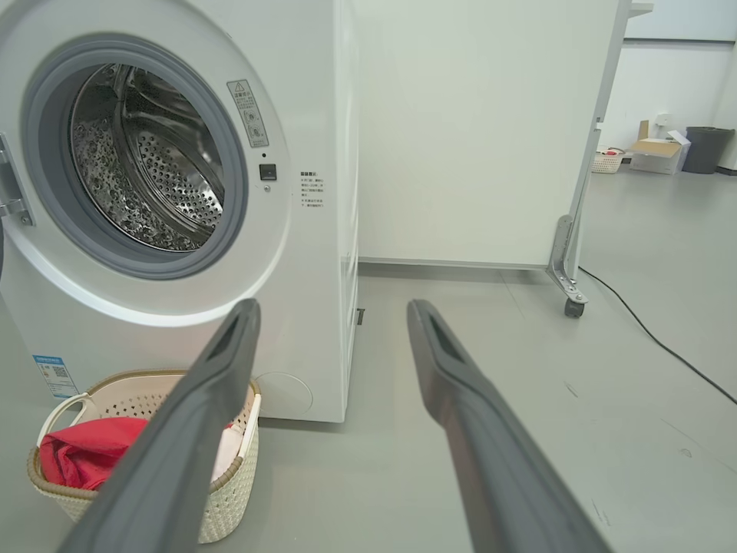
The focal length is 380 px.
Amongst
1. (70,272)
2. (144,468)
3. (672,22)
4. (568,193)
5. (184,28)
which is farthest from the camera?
(672,22)

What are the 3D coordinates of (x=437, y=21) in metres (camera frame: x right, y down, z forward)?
(0.152, -0.562, 0.845)

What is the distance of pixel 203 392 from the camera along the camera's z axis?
0.213 ft

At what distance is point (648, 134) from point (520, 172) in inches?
97.58

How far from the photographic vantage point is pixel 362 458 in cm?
61.0

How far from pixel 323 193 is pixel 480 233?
0.739 meters

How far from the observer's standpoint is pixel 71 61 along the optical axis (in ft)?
1.281

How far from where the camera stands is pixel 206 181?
77.5cm

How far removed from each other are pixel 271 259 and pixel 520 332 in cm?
69.3

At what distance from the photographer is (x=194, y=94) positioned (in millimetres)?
405

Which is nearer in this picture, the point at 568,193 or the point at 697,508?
the point at 697,508

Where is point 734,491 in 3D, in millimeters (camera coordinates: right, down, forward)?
(539, 317, 594)

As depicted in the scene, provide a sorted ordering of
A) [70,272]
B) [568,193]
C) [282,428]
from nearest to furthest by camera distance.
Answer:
1. [70,272]
2. [282,428]
3. [568,193]

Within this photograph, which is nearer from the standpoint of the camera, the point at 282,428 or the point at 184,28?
the point at 184,28

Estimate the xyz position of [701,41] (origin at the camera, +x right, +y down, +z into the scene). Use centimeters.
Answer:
(209.9, -148.6, 252.4)

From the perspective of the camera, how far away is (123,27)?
14.80 inches

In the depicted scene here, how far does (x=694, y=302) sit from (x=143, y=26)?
1.390 meters

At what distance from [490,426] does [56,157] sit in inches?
25.03

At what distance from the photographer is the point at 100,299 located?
54.0 centimetres

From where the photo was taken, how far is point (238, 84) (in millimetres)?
407

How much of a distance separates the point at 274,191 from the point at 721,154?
324.8cm

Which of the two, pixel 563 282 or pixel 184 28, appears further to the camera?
pixel 563 282

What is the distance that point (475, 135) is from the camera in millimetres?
964
